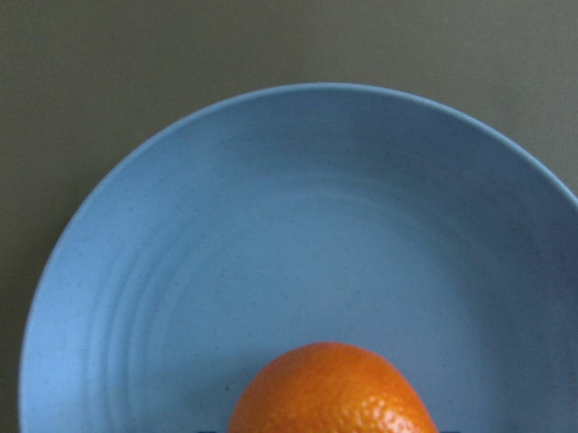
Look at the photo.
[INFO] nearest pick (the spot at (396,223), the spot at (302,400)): the spot at (302,400)
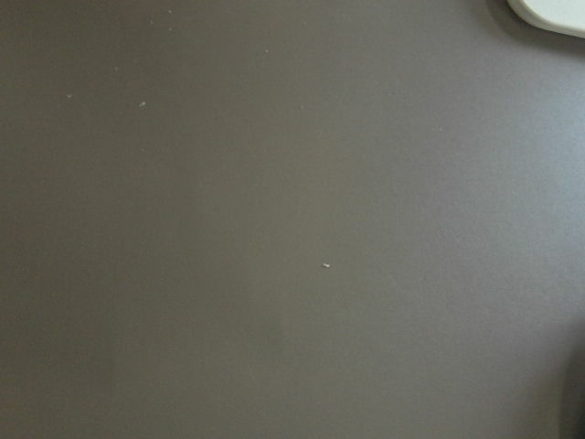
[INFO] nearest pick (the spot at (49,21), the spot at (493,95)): the spot at (49,21)
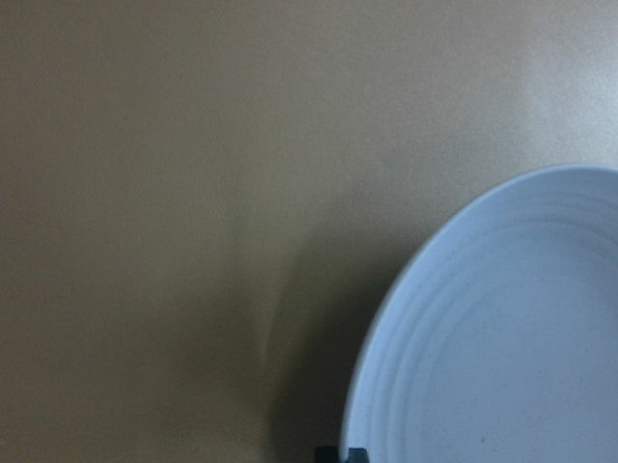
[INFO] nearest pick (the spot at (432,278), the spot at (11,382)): the spot at (11,382)
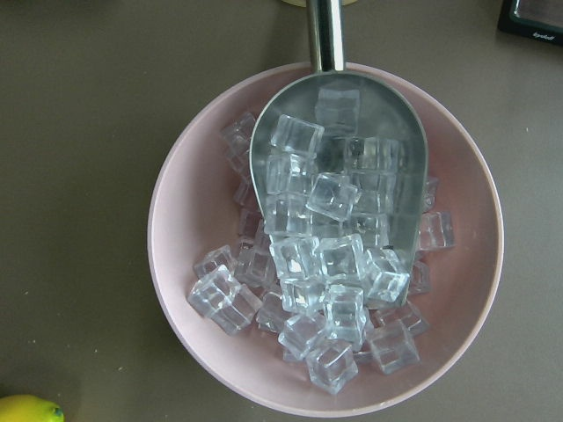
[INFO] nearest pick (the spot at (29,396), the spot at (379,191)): the spot at (379,191)
